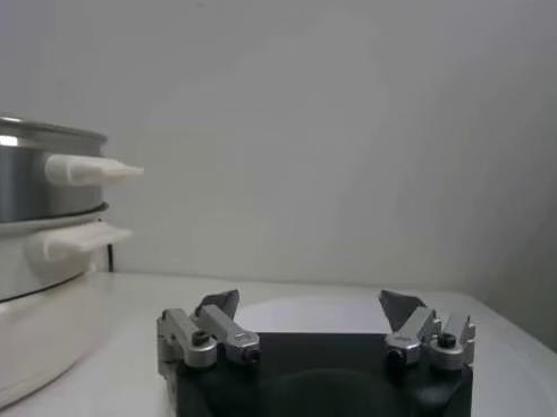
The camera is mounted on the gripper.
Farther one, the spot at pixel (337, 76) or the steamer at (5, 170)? The spot at pixel (337, 76)
